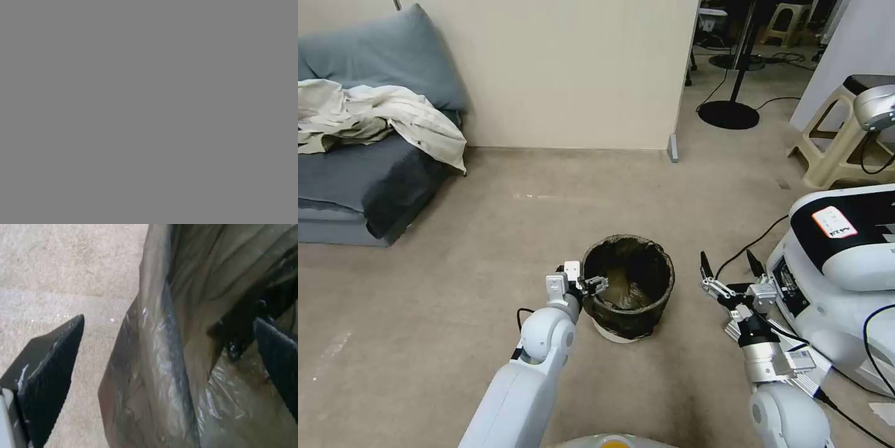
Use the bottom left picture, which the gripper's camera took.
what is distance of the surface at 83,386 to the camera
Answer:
29.6 centimeters
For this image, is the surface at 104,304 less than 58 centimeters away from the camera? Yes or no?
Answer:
yes
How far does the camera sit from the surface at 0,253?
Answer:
33.8 centimeters
